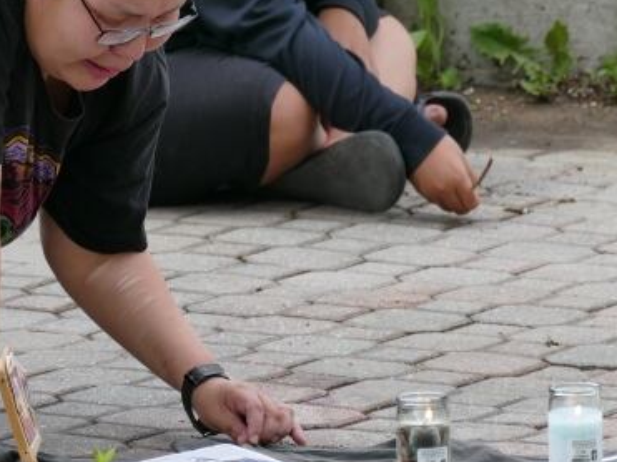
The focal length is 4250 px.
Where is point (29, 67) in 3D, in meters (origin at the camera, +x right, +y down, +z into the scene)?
(-0.46, -0.27, 6.96)

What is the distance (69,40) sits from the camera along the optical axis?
666 cm

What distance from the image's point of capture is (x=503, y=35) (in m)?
13.2

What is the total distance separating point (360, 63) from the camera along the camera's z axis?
1101 cm

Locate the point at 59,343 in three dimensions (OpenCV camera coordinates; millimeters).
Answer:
(-528, 238, 8997)

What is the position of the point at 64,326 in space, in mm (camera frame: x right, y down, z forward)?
(-532, 208, 9245)

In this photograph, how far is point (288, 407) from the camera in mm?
7524

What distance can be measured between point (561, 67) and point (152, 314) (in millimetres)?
5784

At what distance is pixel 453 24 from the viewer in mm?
13362

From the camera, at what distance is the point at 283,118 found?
35.5 ft

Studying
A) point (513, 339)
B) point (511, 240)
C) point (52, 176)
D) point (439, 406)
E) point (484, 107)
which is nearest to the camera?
point (439, 406)

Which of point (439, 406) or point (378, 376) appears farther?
point (378, 376)

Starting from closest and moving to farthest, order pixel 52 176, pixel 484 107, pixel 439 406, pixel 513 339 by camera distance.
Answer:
1. pixel 439 406
2. pixel 52 176
3. pixel 513 339
4. pixel 484 107

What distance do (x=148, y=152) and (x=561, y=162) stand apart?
465 cm

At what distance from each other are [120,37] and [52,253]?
1.19m

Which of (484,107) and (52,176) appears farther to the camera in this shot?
(484,107)

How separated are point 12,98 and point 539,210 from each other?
165 inches

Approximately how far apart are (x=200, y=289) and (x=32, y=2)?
3.07m

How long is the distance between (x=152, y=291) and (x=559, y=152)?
4.88 meters

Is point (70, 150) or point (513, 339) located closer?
point (70, 150)

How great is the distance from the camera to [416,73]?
42.5 ft

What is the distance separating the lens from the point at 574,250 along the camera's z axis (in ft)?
33.8

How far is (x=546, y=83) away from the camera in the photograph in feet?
43.0
